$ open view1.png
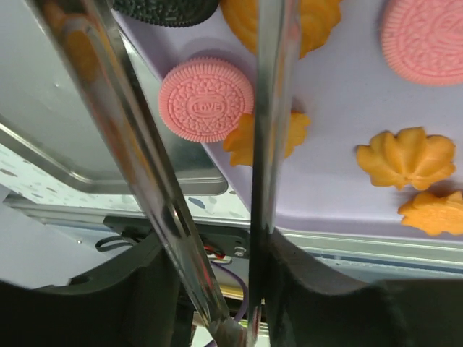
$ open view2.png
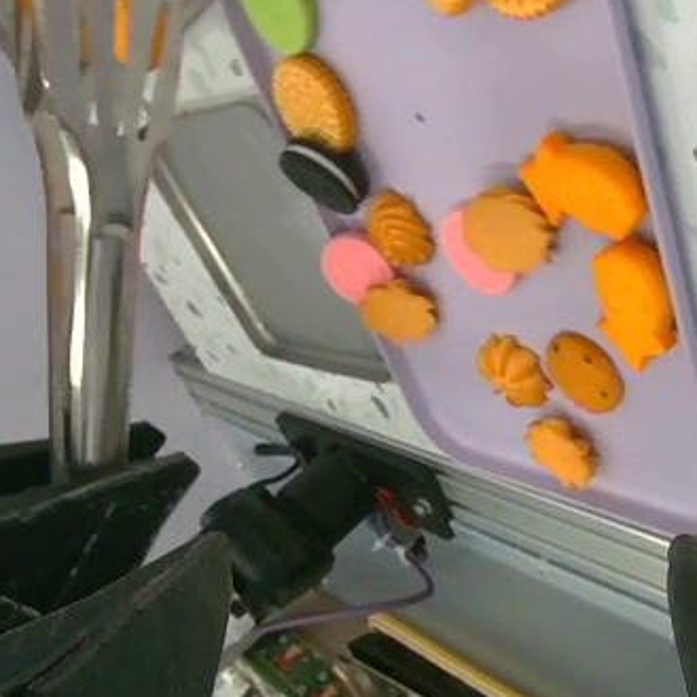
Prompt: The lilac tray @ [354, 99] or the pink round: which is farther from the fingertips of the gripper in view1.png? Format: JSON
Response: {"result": "lilac tray"}

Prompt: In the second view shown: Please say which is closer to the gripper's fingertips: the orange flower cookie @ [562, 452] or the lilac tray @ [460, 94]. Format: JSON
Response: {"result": "lilac tray"}

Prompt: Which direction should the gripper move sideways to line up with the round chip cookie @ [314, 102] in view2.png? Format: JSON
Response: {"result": "left"}

